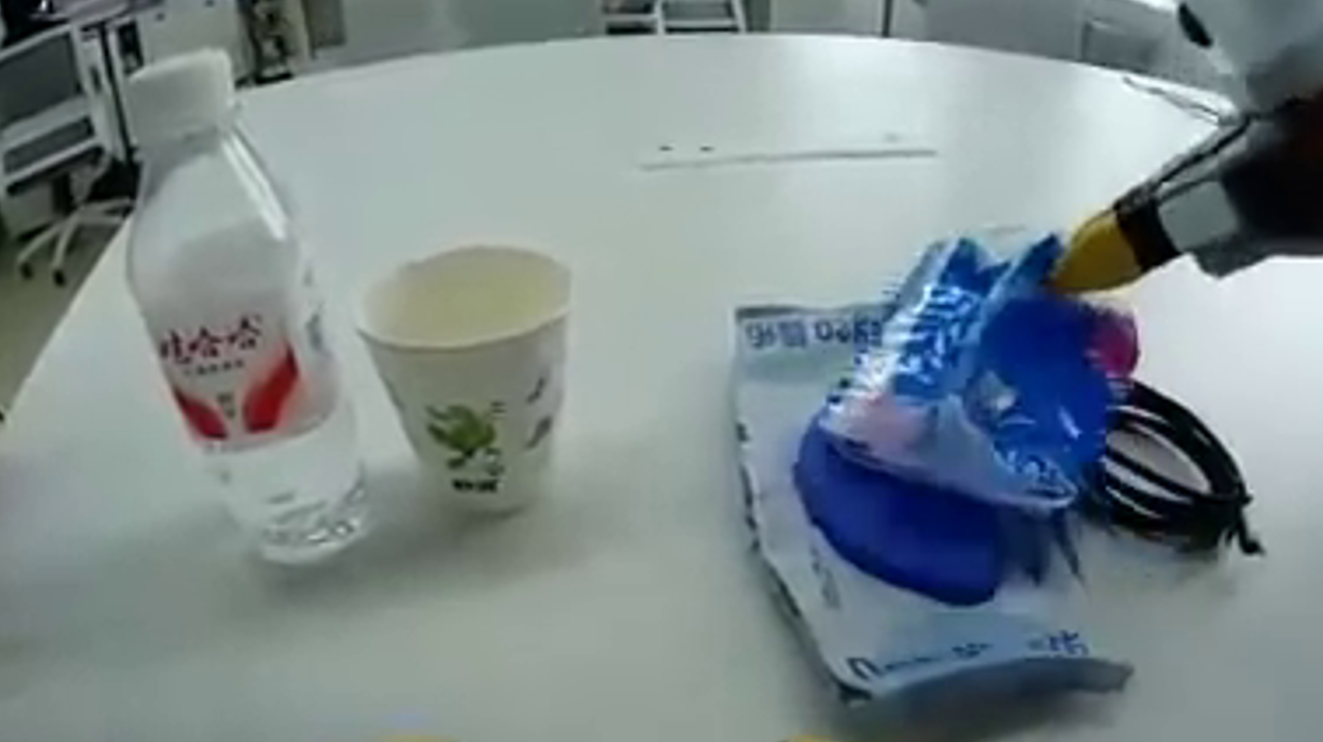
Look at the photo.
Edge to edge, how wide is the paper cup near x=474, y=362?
Looks like 0.060 m.

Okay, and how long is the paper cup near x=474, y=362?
Probably 0.093 m.

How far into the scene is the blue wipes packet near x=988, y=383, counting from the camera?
I'd say 0.251 m.

